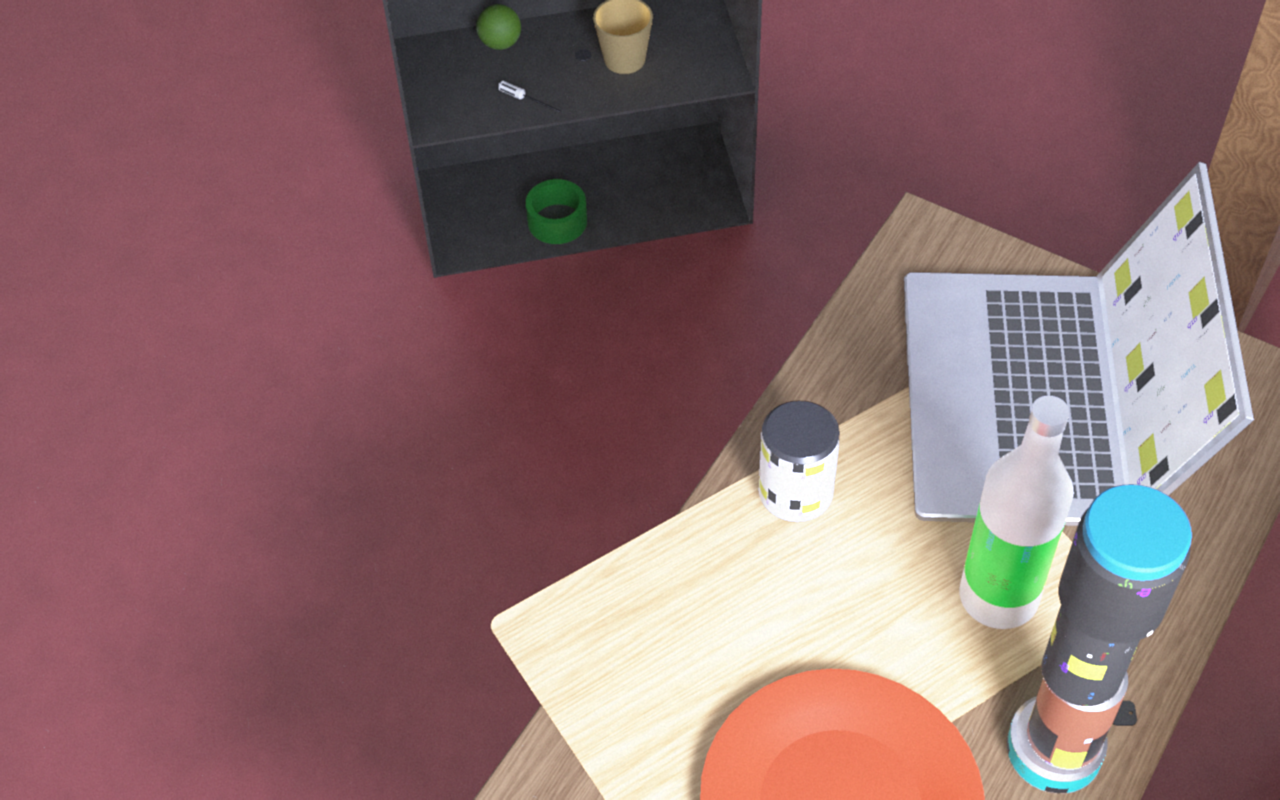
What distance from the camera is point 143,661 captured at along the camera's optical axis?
7.915ft

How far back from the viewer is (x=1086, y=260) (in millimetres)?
2791

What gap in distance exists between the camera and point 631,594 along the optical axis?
1706 millimetres

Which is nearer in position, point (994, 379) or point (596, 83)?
point (994, 379)

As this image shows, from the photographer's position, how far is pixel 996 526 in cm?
155.0

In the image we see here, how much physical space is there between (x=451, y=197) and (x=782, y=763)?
152.2 cm

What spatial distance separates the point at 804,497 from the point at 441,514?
0.945 m

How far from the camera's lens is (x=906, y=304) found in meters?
1.894

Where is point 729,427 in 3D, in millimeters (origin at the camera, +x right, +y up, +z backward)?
(132, -41, -2618)

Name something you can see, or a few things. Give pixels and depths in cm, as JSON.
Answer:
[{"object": "bottle", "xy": [1019, 523], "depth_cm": 152.6}, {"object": "can", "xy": [798, 460], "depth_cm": 166.2}]

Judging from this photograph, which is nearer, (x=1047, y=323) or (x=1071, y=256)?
(x=1047, y=323)

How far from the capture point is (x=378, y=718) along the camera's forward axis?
235.4 cm

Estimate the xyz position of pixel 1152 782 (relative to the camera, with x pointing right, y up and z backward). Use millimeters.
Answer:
(658, -491, -2274)

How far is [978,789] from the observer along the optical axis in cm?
155.6

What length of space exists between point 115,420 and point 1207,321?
5.407 ft

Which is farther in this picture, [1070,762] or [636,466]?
[636,466]

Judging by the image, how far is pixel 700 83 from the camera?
2.625m

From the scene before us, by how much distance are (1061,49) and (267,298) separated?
1.421 metres
